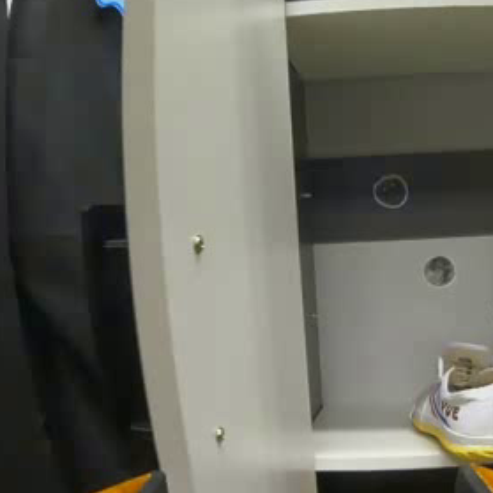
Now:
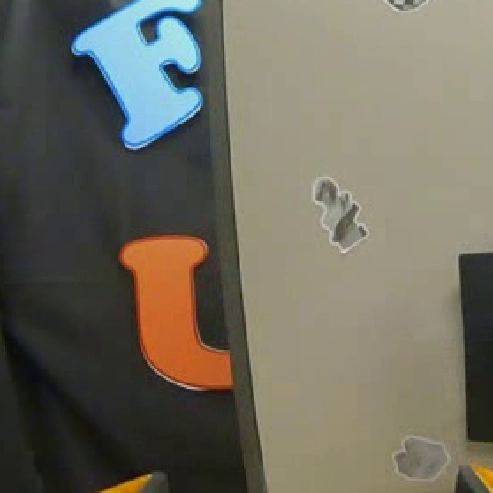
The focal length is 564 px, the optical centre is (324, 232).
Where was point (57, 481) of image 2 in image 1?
[67, 447]
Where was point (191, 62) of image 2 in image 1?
hidden
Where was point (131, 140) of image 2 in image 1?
hidden
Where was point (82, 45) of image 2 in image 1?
out of view
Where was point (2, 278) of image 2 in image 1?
[18, 235]
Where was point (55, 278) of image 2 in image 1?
[73, 236]
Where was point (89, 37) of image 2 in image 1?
out of view
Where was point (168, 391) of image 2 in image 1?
hidden
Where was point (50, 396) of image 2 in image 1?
[63, 358]
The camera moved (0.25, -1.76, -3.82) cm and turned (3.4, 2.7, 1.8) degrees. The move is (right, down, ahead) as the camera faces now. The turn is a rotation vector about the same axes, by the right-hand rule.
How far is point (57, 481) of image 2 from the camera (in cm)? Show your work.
Match in image 1: (67, 447)
Lens distortion: too large to triangulate
Depth: about 95.3 cm
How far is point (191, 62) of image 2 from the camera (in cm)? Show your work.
Match in image 1: hidden, so can't triangulate
Depth: about 100.3 cm
